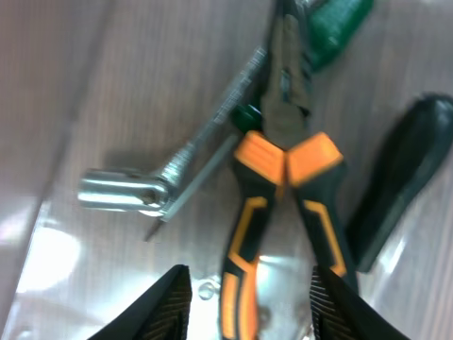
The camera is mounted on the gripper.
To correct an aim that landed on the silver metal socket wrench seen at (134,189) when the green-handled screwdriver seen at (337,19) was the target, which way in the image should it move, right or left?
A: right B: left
A: right
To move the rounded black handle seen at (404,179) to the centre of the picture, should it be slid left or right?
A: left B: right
A: left
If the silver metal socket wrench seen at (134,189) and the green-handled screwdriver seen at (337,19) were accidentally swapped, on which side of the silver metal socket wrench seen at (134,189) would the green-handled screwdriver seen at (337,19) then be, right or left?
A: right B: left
B: left
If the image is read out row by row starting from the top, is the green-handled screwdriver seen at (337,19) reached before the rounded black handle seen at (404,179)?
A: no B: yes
B: yes
